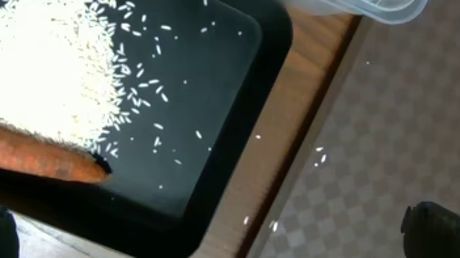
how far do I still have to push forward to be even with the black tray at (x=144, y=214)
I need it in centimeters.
15.9

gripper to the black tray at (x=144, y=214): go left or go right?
left

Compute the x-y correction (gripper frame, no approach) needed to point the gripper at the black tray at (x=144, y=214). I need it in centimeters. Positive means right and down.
[-4.4, 15.0]

